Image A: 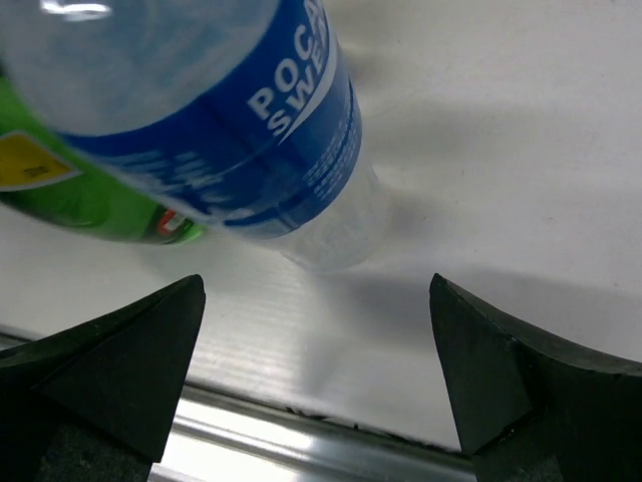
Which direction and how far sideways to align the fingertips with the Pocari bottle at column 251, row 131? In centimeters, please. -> Looks like 1.0 cm left.
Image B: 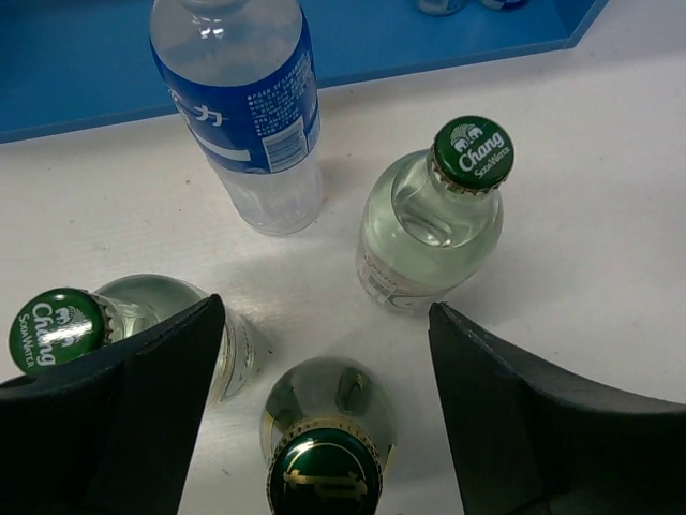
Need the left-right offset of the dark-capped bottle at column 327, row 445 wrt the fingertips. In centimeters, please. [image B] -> About 0.3 cm right.
